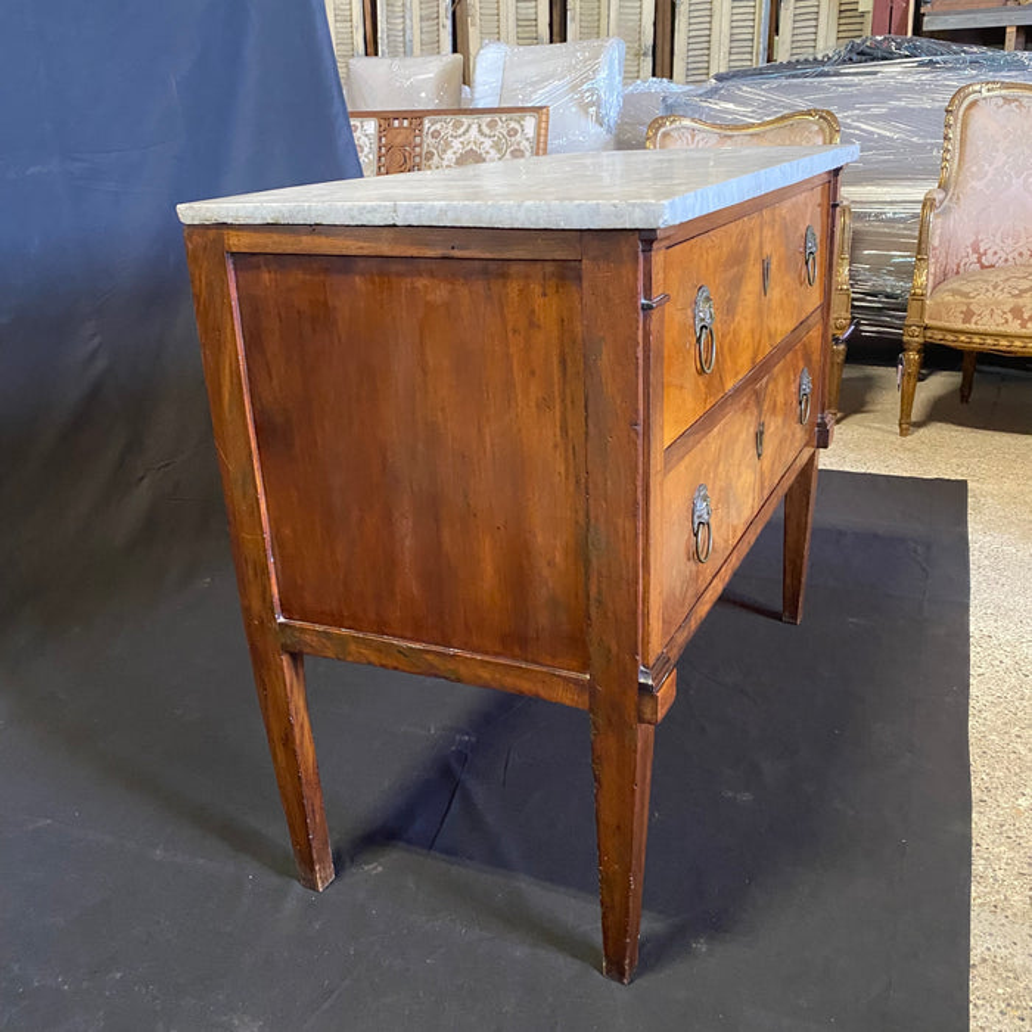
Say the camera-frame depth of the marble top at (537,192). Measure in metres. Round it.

1.9

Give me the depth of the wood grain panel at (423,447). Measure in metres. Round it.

2.0

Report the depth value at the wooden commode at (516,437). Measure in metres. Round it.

2.0

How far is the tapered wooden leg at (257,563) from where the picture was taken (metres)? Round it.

2.2

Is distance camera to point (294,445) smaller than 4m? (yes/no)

yes

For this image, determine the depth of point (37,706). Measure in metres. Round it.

2.9

